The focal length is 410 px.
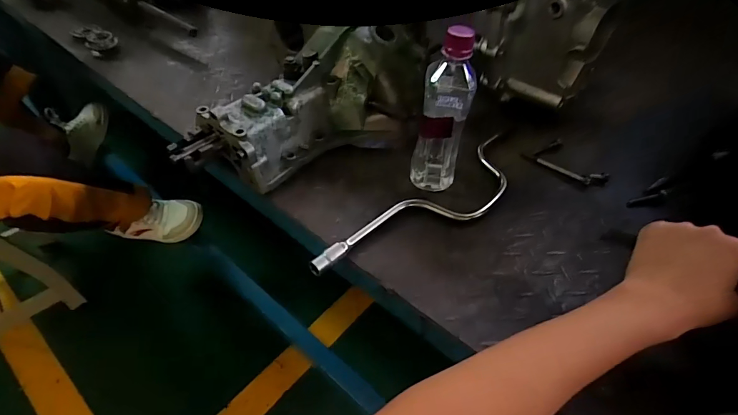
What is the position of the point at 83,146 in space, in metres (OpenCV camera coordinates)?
(-0.836, -0.179, 1.208)

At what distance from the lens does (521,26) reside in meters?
0.572

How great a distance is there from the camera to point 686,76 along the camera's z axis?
0.652 m

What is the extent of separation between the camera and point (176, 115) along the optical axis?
2.125 feet

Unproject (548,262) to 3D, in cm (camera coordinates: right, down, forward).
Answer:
(20.9, 6.4, 48.2)

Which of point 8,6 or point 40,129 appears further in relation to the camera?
point 40,129

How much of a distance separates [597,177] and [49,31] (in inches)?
40.17

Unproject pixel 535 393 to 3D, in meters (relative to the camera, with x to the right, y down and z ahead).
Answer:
(0.120, 0.134, 0.297)

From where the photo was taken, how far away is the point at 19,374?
104.7 cm

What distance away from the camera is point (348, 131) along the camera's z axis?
0.595m

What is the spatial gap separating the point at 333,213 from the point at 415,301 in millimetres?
158

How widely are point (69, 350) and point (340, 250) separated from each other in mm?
1098

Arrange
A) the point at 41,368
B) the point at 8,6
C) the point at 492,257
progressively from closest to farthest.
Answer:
the point at 492,257, the point at 8,6, the point at 41,368

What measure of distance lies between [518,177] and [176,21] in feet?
2.221

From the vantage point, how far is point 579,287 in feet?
1.521

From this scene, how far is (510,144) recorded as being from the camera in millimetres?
635

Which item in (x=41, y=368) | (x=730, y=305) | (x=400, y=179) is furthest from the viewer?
(x=41, y=368)

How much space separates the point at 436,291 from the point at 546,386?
0.512 feet

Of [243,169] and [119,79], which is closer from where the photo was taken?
[243,169]

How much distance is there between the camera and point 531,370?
11.99 inches

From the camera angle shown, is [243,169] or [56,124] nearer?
[243,169]

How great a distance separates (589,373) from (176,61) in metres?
0.795

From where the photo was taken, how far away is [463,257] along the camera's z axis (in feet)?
1.578
